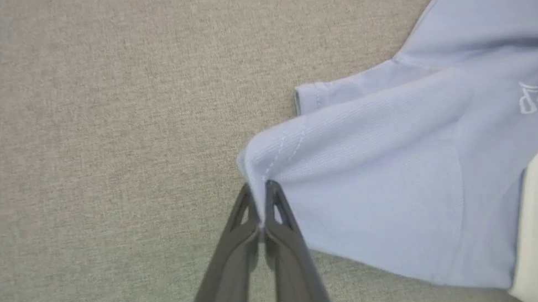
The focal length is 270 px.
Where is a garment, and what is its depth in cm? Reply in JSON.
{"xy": [400, 156], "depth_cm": 15.3}
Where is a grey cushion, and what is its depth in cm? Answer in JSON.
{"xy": [90, 91], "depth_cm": 16.9}
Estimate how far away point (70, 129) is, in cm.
16.4
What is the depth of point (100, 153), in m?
0.161
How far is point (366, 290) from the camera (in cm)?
15.2
